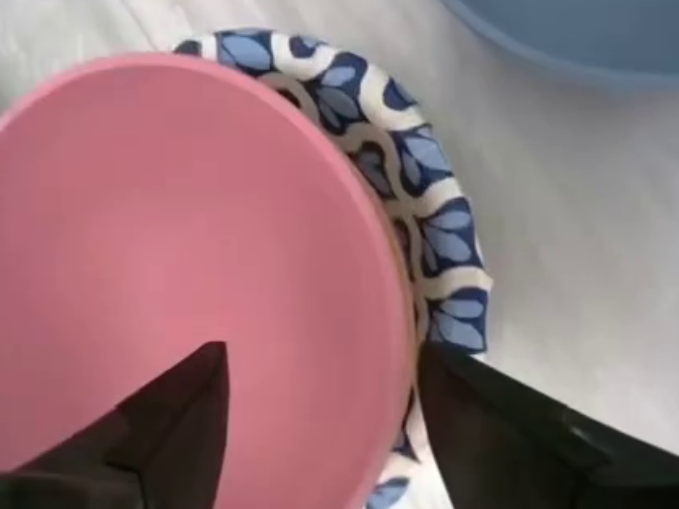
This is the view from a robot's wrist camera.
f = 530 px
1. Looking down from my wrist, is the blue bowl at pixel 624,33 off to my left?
nope
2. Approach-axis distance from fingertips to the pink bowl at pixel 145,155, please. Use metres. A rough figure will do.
0.09 m
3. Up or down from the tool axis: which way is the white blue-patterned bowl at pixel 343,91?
up
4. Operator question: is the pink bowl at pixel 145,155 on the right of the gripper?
nope
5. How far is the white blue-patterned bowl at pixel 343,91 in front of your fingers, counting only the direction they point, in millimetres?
83 mm
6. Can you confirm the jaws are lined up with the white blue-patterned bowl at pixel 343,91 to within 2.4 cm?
nope
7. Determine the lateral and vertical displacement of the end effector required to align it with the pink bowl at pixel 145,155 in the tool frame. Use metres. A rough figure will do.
0.05 m to the left and 0.03 m up
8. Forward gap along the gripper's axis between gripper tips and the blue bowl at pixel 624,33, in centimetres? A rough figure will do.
10 cm
